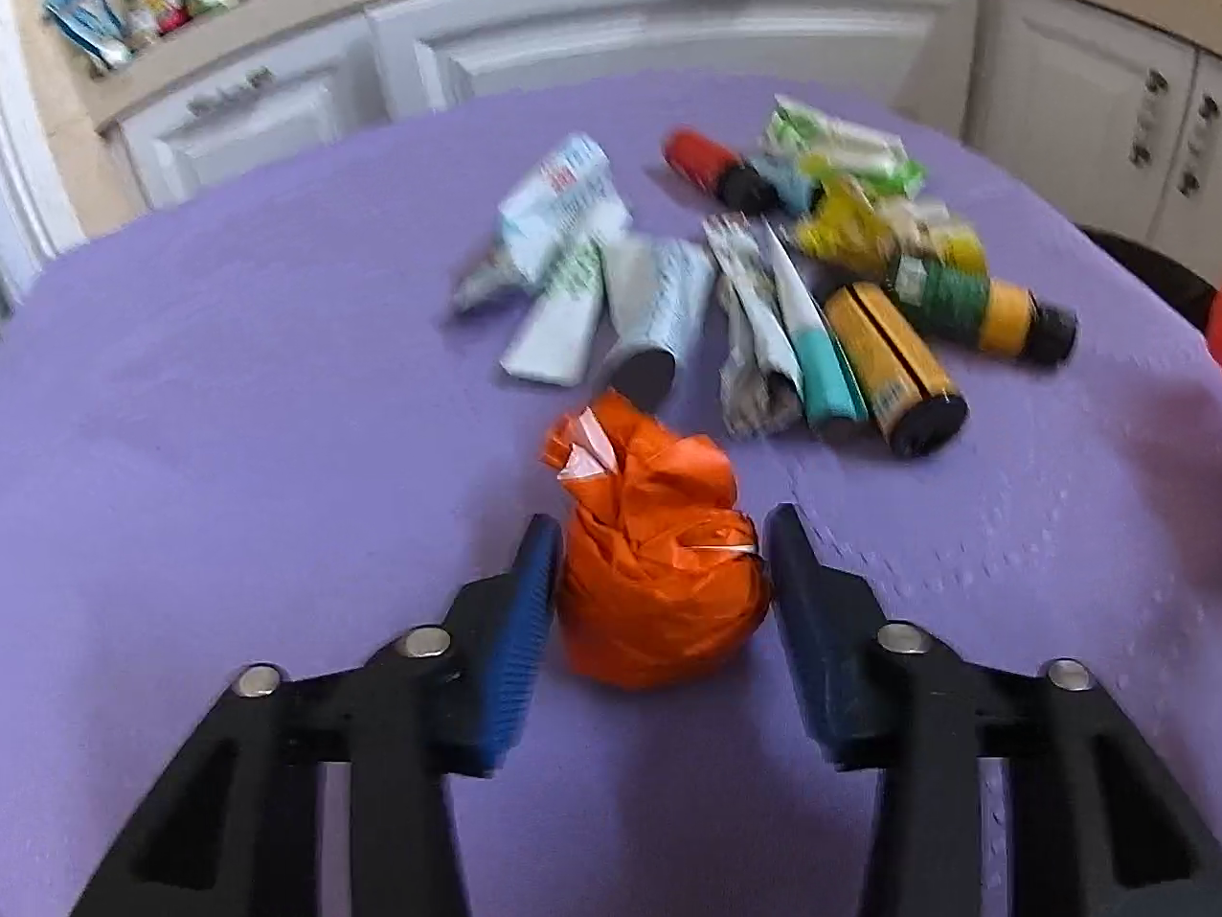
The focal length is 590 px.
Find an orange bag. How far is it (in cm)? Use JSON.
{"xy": [661, 593], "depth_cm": 9.4}
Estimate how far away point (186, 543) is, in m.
0.134
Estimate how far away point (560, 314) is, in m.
0.189
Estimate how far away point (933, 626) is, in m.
0.110
